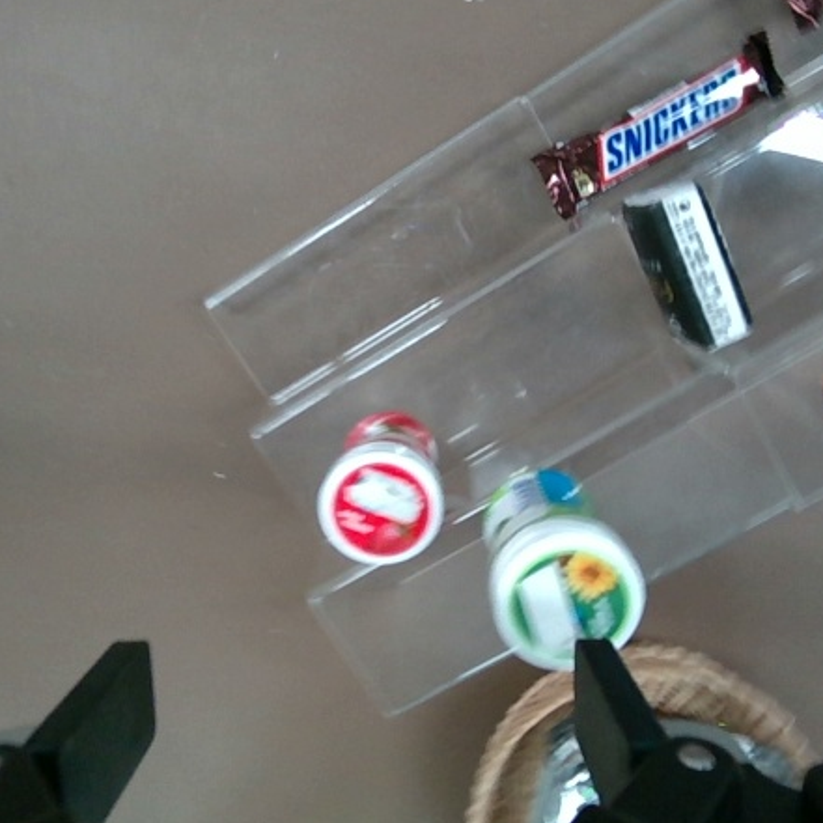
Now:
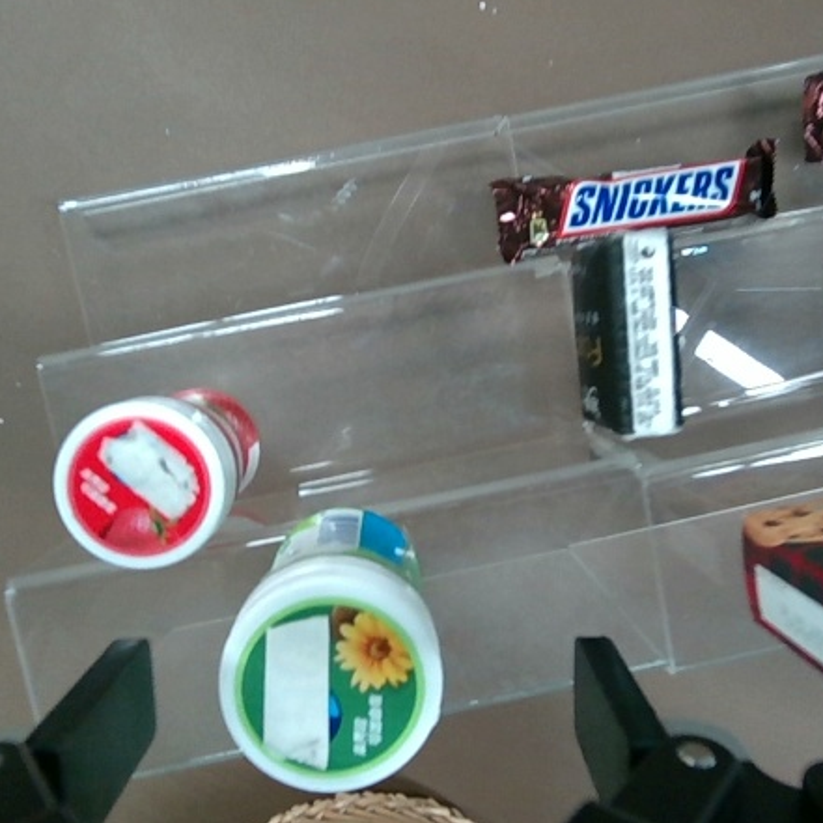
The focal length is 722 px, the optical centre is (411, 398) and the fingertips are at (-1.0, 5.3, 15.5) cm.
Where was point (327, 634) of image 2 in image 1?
[554, 576]
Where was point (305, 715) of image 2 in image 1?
[557, 627]
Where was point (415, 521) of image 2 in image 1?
[571, 462]
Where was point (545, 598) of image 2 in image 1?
[687, 485]
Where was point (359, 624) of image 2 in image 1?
[572, 564]
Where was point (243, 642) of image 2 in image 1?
[506, 598]
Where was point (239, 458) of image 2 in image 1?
[431, 460]
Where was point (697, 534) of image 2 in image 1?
[790, 398]
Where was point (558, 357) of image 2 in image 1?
[636, 291]
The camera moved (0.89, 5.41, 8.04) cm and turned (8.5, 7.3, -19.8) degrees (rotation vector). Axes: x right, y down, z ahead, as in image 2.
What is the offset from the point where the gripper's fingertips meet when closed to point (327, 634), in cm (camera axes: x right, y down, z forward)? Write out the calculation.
Same point in image 1: (554, 576)
Lens distortion: small
With the camera's turn undone = (554, 576) rotated by (-8.5, -7.3, 19.8) degrees = (377, 714)
Parallax in y = 714 - 634 = 80 px
Pixels from centre = 714 - 398 = 316 px
Depth = (focal length * move down - pixels from centre * move ahead) / parallax = (722 * 5.41 - 316 * 8.04) / 80 = (3906.02 - 2540.64) / 80 = 1365.38 / 80 = 17.1 cm
Right of the camera = (x - centre x) * depth / focal length = (327 - 411) * 17.1 / 722 = -2.0 cm
Down from the camera = (y - centre y) * depth / focal length = (634 - 398) * 17.1 / 722 = 5.6 cm
From the fingertips = (right, down, depth) - fingertips = (-2.0, 5.6, 17.1) - (-1.0, 5.3, 15.5) = (-1.0, 0.3, 1.6) cm
Between the fingers? no
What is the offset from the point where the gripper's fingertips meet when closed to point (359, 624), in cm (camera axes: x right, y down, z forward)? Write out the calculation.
Same point in image 1: (572, 564)
Lens distortion: small
With the camera's turn undone = (572, 564) rotated by (-8.5, -7.3, 19.8) degrees = (399, 708)
Parallax in y = 708 - 624 = 84 px
Pixels from centre = 708 - 398 = 310 px
Depth = (focal length * move down - pixels from centre * move ahead) / parallax = (722 * 5.41 - 310 * 8.04) / 84 = (3906.02 - 2492.4) / 84 = 1413.62 / 84 = 16.8 cm
Right of the camera = (x - centre x) * depth / focal length = (359 - 411) * 16.8 / 722 = -1.2 cm
Down from the camera = (y - centre y) * depth / focal length = (624 - 398) * 16.8 / 722 = 5.3 cm
From the fingertips = (right, down, depth) - fingertips = (-1.2, 5.3, 16.8) - (-1.0, 5.3, 15.5) = (-0.2, 0.0, 1.3) cm
Between the fingers? maybe
